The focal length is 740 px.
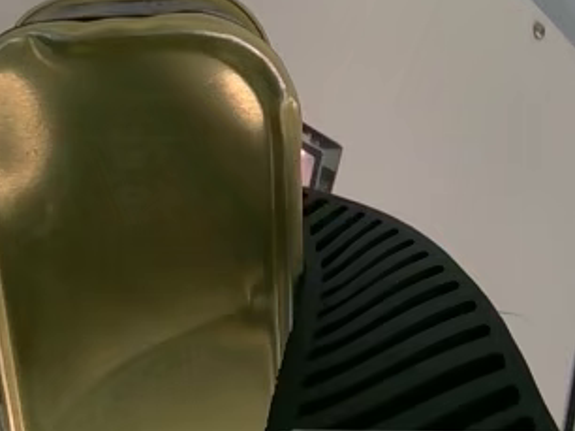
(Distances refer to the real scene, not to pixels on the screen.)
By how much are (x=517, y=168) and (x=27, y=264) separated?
0.546 meters

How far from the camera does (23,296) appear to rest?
10.3 centimetres

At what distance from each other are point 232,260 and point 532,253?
21.77 inches

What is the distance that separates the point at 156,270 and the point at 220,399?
23 millimetres

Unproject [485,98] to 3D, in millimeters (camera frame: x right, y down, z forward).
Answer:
(147, -88, 567)

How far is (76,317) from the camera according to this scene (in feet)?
0.344

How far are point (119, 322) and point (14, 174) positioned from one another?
0.027 meters

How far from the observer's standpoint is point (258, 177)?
4.07 inches

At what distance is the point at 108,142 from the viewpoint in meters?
0.098

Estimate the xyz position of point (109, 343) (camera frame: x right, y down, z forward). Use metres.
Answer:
(-0.026, 0.019, 0.107)

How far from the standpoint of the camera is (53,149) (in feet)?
0.320

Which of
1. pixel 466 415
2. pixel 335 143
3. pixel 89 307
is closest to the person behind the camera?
pixel 466 415

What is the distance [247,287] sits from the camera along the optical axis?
0.108 m

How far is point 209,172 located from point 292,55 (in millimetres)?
332

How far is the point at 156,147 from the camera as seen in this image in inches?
3.93

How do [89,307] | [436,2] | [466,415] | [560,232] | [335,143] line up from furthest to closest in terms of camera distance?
[560,232] > [436,2] > [335,143] > [89,307] > [466,415]

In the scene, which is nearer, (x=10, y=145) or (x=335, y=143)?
(x=10, y=145)

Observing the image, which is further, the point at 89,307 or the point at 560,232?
the point at 560,232

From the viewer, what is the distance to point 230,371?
11.1 centimetres

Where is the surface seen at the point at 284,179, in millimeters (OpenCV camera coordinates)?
(-1, -5, 104)

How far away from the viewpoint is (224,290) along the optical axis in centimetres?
10.7

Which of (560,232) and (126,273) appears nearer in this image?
(126,273)

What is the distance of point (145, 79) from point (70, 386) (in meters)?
0.047
